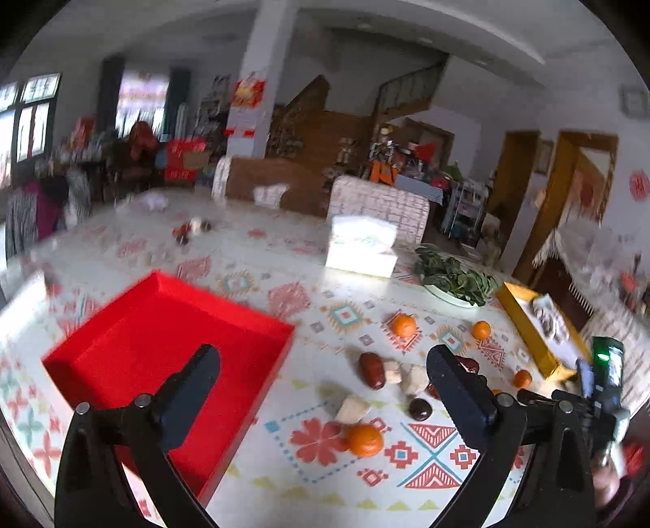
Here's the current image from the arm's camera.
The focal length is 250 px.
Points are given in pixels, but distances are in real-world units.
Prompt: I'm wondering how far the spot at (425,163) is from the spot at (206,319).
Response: 129 inches or so.

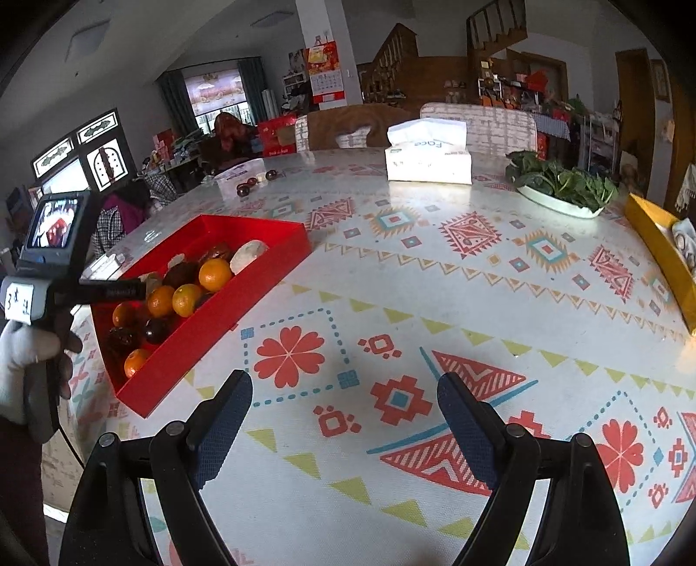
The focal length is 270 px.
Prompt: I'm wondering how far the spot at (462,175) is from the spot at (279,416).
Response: 16 inches or so.

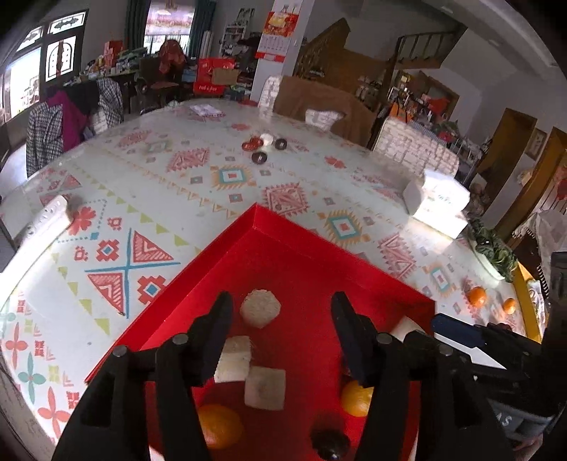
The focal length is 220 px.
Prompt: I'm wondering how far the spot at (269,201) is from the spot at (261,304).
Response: 6 inches or so.

